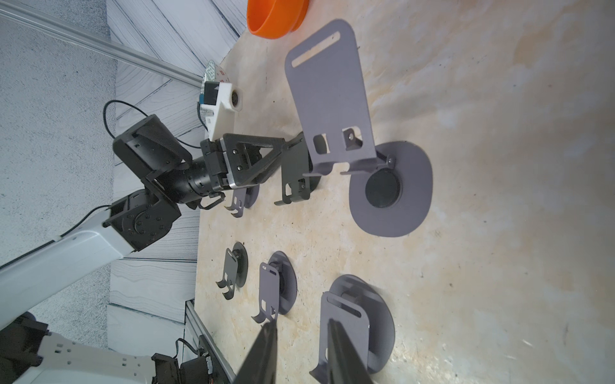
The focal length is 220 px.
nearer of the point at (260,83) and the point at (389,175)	the point at (389,175)
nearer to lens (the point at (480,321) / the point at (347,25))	the point at (347,25)
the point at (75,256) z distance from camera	10.8 inches
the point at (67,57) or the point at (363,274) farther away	the point at (67,57)
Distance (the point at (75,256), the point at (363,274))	14.1 inches
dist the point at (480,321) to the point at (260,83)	17.4 inches
